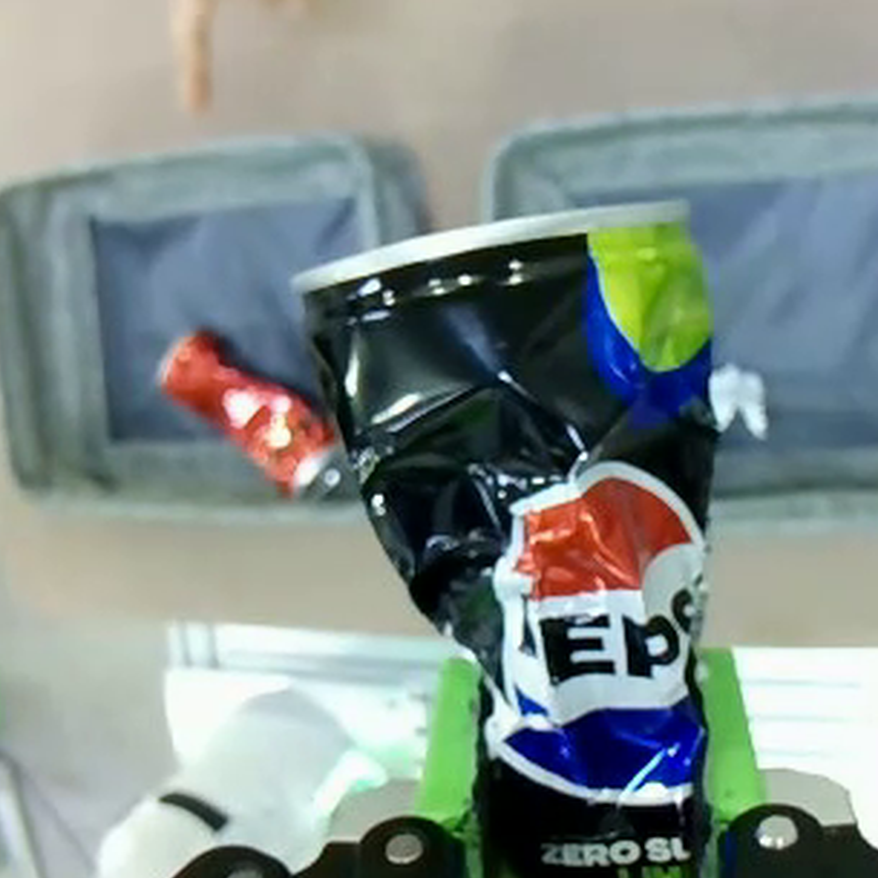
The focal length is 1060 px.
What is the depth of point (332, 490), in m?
0.660
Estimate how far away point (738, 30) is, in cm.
57.0
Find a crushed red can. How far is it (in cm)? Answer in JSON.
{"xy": [283, 430], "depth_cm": 63.4}
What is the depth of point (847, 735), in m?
0.785
